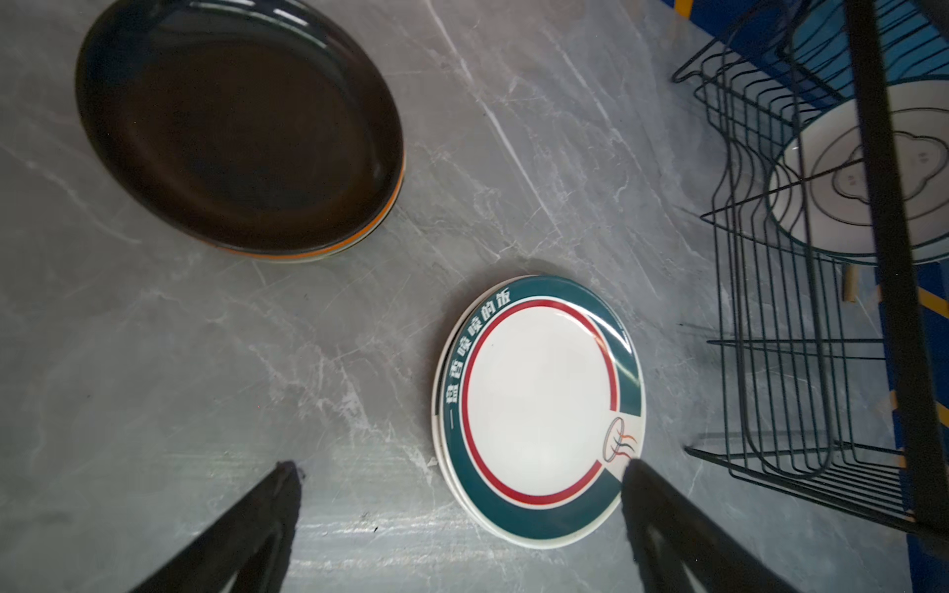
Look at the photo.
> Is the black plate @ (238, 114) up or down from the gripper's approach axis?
up
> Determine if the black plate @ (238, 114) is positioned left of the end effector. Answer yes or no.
yes
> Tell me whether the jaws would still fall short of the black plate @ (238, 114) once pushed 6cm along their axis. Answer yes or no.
yes
